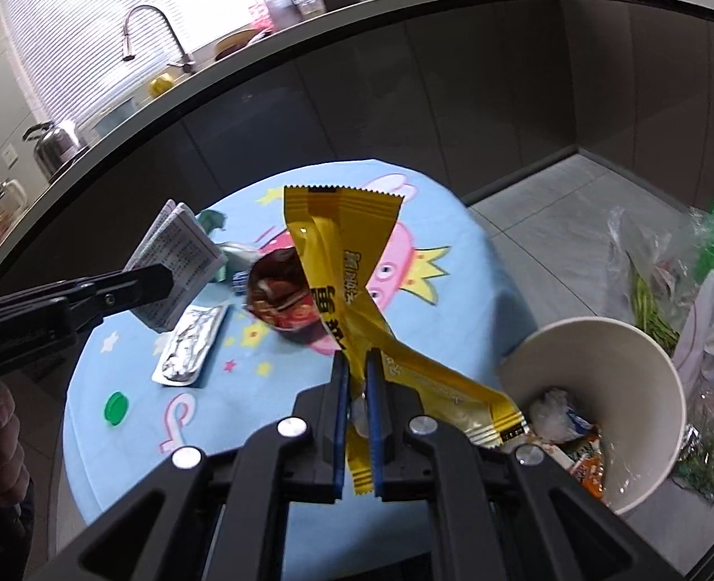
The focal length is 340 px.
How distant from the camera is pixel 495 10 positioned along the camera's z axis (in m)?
0.74

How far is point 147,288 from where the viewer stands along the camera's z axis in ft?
0.48

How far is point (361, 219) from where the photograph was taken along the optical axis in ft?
0.39

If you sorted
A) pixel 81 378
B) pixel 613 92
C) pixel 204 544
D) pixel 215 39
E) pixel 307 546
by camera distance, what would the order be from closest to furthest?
pixel 204 544, pixel 307 546, pixel 81 378, pixel 613 92, pixel 215 39

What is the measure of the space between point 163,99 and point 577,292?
47.69 inches

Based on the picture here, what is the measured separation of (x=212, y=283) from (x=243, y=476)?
35.1 centimetres

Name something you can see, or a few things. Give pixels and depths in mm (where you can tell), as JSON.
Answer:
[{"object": "bin", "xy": [652, 388]}, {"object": "yellow wrapper", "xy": [351, 265], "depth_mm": 122}]

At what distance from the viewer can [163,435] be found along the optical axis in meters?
0.24

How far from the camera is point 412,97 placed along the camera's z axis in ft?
2.89

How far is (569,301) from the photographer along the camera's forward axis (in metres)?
0.79

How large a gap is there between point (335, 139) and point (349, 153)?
6.0 centimetres

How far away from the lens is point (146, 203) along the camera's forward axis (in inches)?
32.53

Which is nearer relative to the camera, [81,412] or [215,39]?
[81,412]

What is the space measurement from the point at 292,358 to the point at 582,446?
36.7 centimetres

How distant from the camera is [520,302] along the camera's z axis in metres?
0.27

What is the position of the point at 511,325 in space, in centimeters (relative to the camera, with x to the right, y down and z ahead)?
(12.7, 3.0, 26.0)

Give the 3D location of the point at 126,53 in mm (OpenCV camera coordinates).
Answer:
(-780, -777, 742)

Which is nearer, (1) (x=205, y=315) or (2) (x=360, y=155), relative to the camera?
(1) (x=205, y=315)
